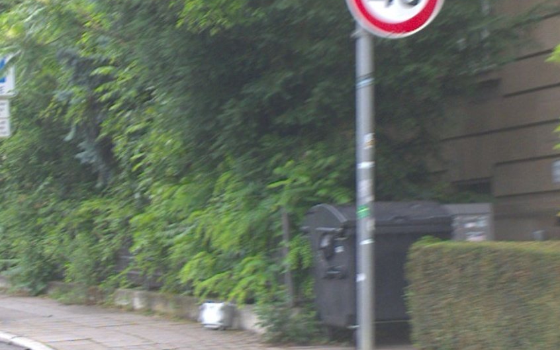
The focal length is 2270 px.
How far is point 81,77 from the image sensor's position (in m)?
29.9

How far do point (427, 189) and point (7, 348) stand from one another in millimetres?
5719

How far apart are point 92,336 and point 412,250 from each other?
704 cm

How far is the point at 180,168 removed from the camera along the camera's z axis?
2766 centimetres

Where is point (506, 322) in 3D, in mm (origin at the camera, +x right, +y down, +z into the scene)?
(1687, 1094, 16995)

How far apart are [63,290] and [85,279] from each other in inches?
42.2

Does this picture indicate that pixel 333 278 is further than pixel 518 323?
Yes

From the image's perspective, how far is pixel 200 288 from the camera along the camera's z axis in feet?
82.7

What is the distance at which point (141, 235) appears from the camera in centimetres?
3051

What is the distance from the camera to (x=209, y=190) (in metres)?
28.0

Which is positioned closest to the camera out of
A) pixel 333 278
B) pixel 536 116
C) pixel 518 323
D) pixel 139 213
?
pixel 518 323

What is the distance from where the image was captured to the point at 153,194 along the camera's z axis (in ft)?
96.8

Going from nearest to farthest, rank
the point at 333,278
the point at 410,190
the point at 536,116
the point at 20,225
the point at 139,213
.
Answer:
the point at 333,278 → the point at 410,190 → the point at 536,116 → the point at 139,213 → the point at 20,225

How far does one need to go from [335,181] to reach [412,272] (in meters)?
1.58

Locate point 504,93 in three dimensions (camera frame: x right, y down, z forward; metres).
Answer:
(2.60, -0.94, 26.68)

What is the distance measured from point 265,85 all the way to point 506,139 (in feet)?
12.2

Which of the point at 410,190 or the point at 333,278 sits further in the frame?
the point at 410,190

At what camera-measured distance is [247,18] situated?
22809 mm

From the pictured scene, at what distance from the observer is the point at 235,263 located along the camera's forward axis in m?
25.1

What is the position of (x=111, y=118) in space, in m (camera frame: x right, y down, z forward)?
(-2.23, -0.75, 30.04)

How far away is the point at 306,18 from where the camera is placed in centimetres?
2346

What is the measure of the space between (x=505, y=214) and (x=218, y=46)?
594 centimetres

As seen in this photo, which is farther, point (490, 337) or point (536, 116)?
point (536, 116)
